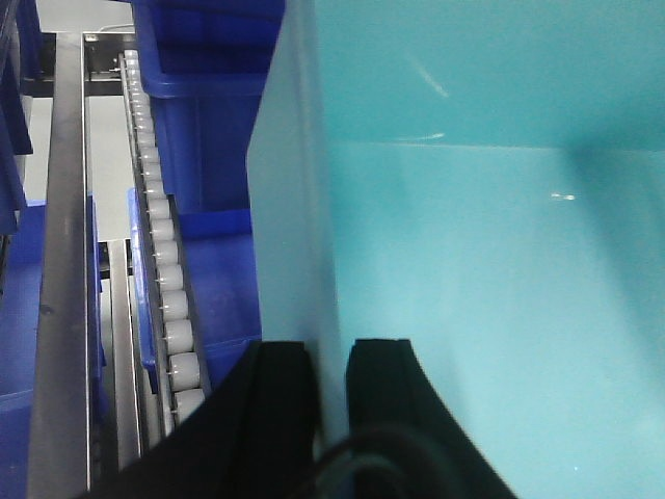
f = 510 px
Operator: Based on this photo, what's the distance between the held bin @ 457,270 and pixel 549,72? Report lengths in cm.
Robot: 10.1
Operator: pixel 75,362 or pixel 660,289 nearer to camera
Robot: pixel 660,289
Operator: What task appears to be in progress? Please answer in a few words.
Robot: Handling a plastic bin near a roller rack.
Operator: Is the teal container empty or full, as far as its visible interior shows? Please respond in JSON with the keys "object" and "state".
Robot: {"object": "teal container", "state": "empty"}
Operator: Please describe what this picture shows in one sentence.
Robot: A close view from a gripper shows its dark fingers at the wall of a teal plastic container, with blue plastic bins and a metal rack fitted with white rollers to the left.
